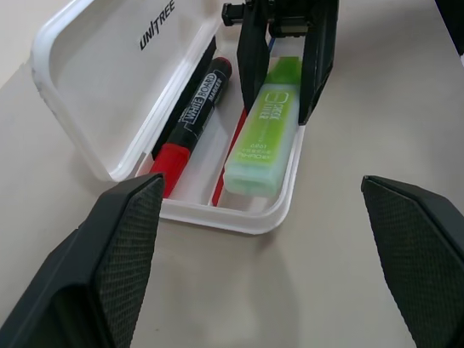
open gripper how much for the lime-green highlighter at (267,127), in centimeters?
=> Just about 2.5 cm.
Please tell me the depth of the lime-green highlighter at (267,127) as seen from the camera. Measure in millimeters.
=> The depth is 162 mm.
